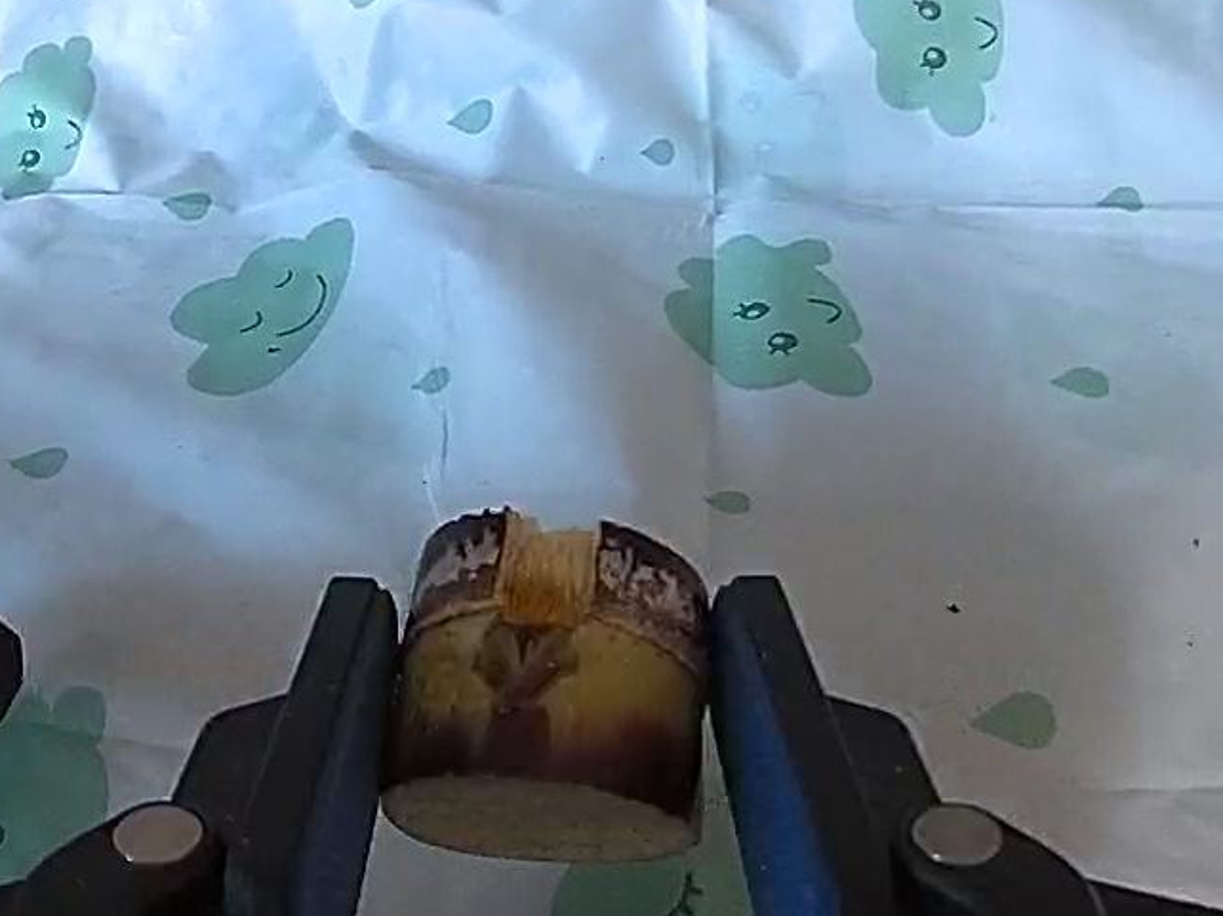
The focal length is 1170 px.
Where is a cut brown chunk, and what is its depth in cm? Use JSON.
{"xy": [549, 686], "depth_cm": 10.4}
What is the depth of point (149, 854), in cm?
7.4
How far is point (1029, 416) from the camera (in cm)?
23.5
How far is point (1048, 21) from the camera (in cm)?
31.1
